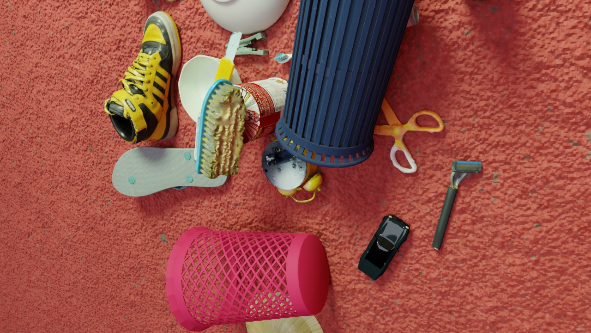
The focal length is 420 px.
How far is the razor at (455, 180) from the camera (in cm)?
59.3
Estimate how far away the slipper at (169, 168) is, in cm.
83.6
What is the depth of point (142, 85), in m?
0.71
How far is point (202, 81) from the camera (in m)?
0.69
